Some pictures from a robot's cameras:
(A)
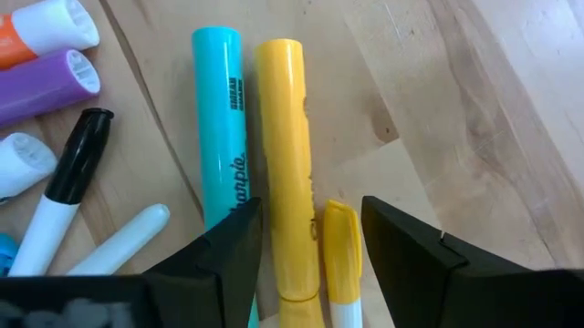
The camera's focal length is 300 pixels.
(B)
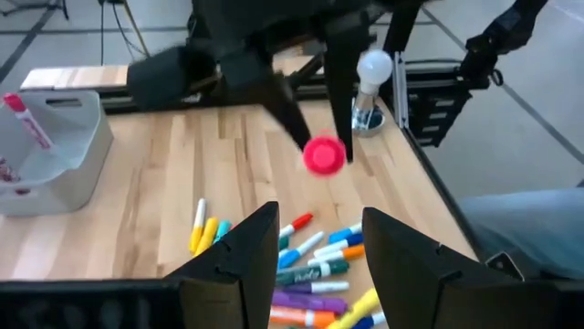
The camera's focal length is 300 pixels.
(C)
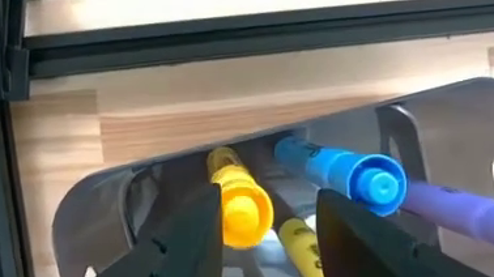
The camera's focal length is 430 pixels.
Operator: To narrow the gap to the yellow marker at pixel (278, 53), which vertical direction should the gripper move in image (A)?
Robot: Up
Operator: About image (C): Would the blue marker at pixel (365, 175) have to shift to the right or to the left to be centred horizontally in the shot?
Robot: Left
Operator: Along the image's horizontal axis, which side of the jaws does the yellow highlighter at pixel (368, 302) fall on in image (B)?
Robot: Right
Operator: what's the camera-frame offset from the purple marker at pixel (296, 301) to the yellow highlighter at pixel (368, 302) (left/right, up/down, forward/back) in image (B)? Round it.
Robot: Right by 0.09 m, down by 0.00 m, forward by 0.00 m
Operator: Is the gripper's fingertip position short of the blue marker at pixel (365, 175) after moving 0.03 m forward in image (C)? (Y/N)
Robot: N
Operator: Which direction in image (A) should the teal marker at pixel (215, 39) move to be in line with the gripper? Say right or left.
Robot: Right
